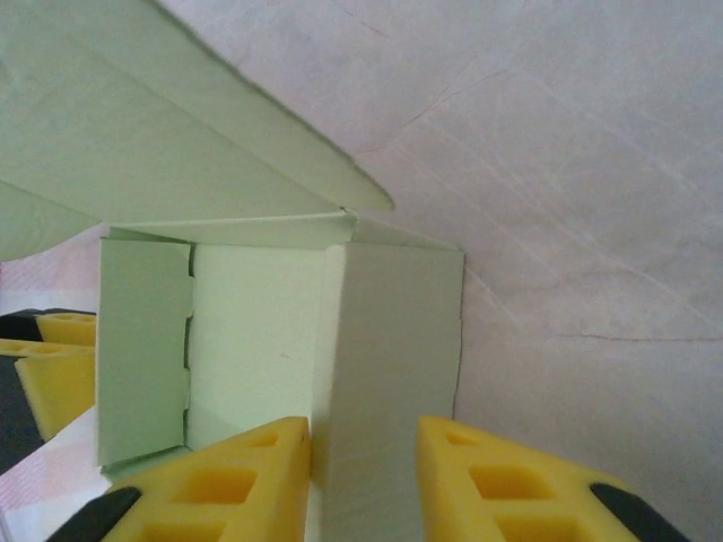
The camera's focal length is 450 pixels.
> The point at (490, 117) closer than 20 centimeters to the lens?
Yes.
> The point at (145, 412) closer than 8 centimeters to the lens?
No.
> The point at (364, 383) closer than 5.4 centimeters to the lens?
No.
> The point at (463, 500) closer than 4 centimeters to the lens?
No.
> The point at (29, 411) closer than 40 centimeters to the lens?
Yes.
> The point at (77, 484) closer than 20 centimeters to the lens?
No.
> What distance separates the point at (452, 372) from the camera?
11.2 centimeters.
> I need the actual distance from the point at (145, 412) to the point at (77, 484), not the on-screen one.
21.1 centimeters.
